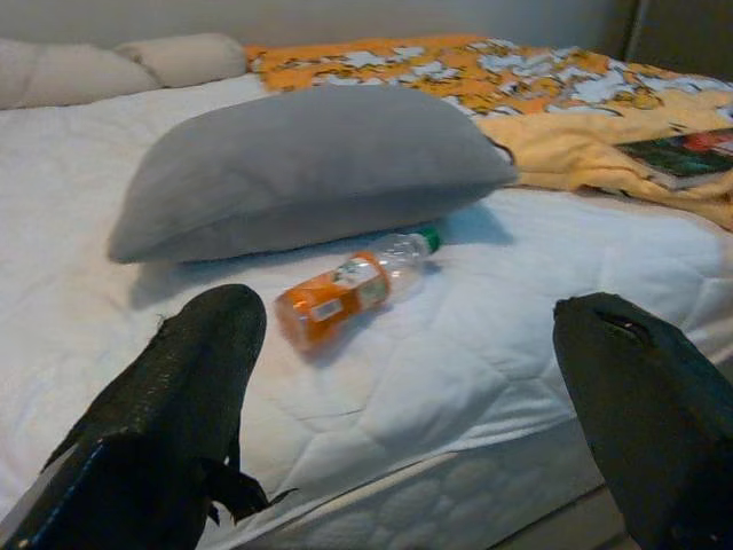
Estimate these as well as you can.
How far are the grey pillow at pixel column 316, row 165 and the bottle at pixel column 312, row 309 from each other?
0.152 m
Can the hand, opened 0.03 m, get around the bottle at pixel column 312, row 309?
no
depth from camera for the bottle at pixel column 312, row 309
0.364 m
